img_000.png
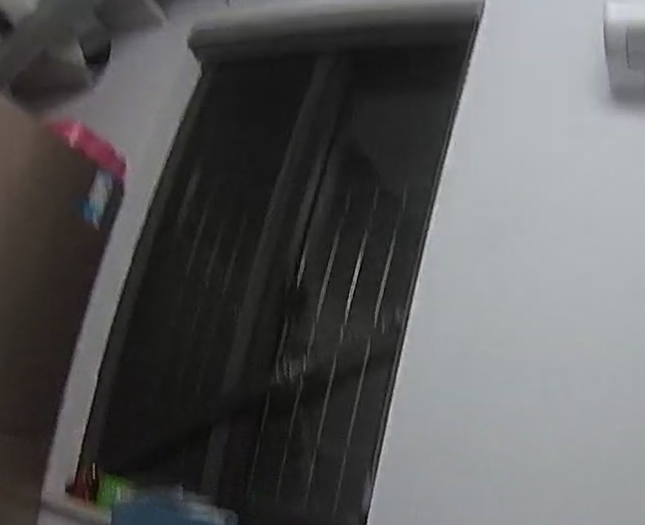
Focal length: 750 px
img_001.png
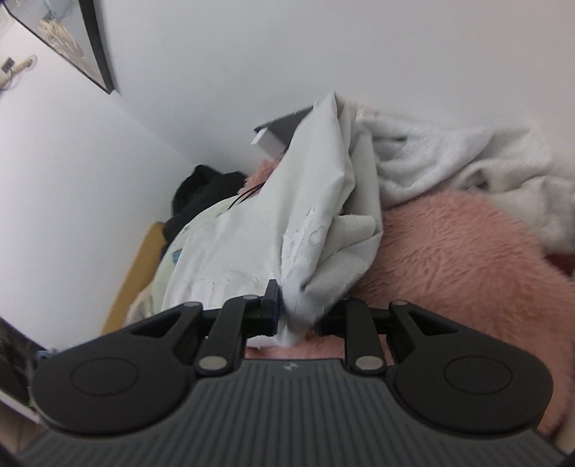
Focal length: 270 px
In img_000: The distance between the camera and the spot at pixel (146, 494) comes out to 1.77 m.
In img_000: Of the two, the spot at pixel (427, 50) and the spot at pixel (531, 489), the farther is the spot at pixel (427, 50).
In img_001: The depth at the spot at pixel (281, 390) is 0.05 m.
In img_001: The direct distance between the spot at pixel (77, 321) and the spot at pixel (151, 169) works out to 0.99 m.
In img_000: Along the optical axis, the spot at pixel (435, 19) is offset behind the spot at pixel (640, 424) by 0.67 m.
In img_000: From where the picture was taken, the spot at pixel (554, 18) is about 1.78 m away.
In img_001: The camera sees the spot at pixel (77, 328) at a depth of 1.09 m.
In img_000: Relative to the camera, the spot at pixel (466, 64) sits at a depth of 1.92 m.
